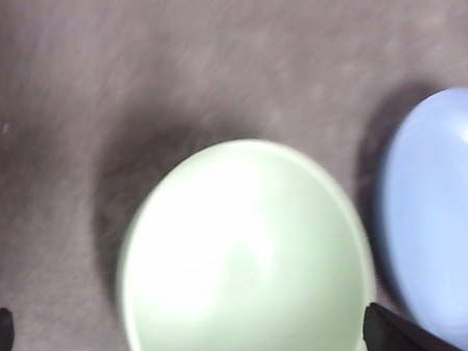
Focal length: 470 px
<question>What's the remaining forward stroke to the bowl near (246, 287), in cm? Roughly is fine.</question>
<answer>13 centimetres</answer>
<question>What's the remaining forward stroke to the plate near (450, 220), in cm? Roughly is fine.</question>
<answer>23 centimetres</answer>
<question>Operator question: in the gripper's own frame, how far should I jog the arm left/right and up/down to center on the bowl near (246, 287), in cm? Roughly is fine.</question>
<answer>3 centimetres right, then 7 centimetres down</answer>
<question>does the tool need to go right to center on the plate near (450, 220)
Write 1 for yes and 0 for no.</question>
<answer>1</answer>
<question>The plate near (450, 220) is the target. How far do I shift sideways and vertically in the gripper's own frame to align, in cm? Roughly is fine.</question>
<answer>19 centimetres right, then 7 centimetres down</answer>
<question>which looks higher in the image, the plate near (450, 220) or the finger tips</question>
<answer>the plate near (450, 220)</answer>
